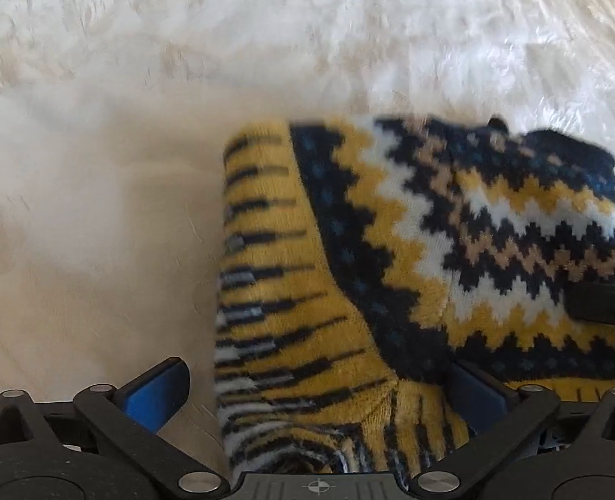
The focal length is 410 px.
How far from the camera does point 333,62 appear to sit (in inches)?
9.06

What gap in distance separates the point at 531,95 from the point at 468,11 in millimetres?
113

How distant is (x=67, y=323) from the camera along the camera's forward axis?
14.5 centimetres

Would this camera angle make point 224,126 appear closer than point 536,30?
Yes

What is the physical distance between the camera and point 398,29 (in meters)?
0.264

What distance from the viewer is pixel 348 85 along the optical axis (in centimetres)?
22.5

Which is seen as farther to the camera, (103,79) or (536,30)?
(536,30)

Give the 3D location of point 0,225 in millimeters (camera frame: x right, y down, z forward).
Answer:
(-143, -13, 149)

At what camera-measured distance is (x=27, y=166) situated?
163mm

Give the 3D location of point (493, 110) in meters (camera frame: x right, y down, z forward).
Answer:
(0.130, -0.100, 0.252)

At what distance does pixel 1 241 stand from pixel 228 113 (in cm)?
13.0

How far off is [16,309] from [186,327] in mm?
79

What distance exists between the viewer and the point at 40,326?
141mm

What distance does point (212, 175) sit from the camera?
18.6 centimetres

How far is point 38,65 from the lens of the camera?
0.185m

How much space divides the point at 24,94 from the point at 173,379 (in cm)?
18.3

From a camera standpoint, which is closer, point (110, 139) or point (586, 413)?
point (586, 413)

